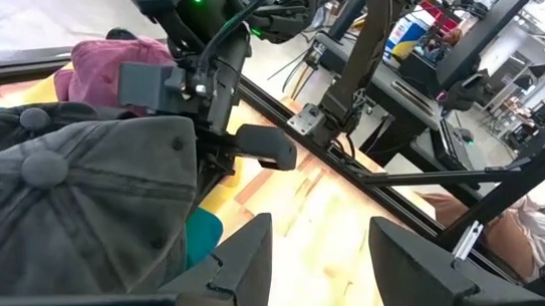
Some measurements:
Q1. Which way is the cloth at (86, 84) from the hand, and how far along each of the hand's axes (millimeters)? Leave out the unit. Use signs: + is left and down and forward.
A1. 228, -27, 248

